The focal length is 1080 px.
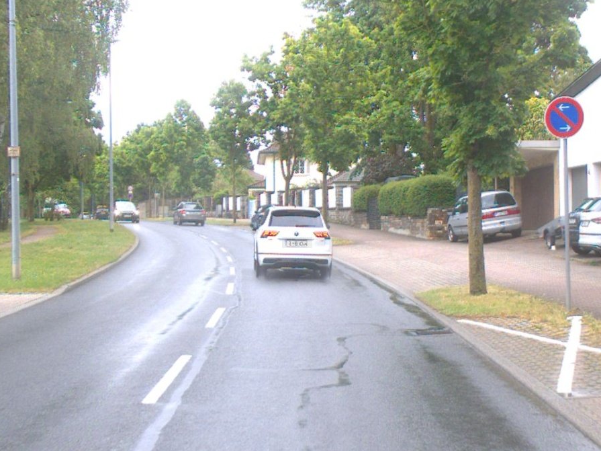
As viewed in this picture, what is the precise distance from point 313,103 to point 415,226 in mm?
7734

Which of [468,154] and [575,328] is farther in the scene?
[468,154]

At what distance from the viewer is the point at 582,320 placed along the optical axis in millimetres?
14170

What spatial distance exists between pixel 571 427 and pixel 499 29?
10.8 m

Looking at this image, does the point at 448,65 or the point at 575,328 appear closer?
the point at 575,328

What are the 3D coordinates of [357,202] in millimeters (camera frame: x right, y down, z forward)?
(3122, -1199, 58971)

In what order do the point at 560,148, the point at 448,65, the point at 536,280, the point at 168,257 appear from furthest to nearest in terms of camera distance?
the point at 560,148 → the point at 168,257 → the point at 536,280 → the point at 448,65

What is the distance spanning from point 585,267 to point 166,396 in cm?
1657

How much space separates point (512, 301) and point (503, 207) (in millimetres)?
22260

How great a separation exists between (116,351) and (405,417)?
4673 millimetres

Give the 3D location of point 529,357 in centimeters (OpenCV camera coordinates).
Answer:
(241, 132, 1129)

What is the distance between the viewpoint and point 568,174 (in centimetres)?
3702

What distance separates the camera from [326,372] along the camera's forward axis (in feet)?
34.8

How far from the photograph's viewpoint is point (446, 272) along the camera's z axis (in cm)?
2452

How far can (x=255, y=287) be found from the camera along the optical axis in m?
21.6

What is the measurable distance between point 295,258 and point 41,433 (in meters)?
17.5

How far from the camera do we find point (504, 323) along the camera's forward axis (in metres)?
14.5

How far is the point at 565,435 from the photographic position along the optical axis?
25.0 feet

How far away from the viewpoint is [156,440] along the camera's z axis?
740cm

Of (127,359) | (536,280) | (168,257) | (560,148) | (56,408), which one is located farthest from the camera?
(560,148)

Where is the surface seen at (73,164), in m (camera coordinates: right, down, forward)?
(-14.41, -3.70, 69.76)

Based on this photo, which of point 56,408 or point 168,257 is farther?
point 168,257

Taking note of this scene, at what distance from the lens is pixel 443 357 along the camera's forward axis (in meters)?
11.7
